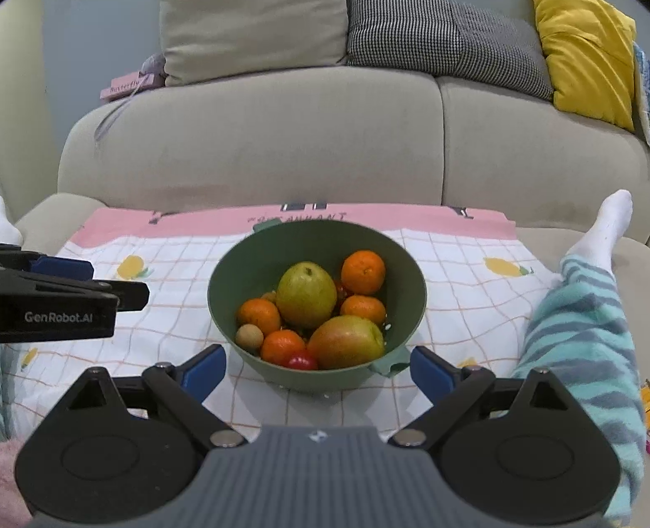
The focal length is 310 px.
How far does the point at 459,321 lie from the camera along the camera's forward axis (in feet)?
1.058

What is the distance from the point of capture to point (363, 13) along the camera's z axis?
0.501 metres

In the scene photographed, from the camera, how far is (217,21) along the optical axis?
47.8 cm

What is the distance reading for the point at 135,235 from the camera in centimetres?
49.0

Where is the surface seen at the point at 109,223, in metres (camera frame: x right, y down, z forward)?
(-0.464, -0.092, 0.551)

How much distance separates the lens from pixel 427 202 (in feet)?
1.865

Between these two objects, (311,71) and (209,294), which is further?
(311,71)

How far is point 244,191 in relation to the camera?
1.890ft

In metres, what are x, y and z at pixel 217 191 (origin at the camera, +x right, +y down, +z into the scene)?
(-0.213, -0.145, 0.579)

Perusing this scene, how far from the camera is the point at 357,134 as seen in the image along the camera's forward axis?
53.9 cm

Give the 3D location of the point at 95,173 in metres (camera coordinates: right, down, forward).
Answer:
(-0.557, -0.226, 0.582)

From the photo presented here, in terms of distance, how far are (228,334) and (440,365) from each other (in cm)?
18.6

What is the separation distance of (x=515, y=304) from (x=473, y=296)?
5.8 cm

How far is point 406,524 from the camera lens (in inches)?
1.28

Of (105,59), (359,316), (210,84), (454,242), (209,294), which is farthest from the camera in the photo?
(105,59)

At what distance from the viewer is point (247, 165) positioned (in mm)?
562

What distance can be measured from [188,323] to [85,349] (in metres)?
0.147

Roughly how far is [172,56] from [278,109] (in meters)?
0.313

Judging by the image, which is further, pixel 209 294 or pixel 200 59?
pixel 200 59

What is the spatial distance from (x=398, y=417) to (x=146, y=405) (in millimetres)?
217

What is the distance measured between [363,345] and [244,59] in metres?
0.601

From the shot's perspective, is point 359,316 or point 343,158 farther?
point 343,158

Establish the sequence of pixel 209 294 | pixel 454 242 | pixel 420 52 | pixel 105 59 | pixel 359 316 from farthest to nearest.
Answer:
pixel 105 59, pixel 420 52, pixel 454 242, pixel 359 316, pixel 209 294
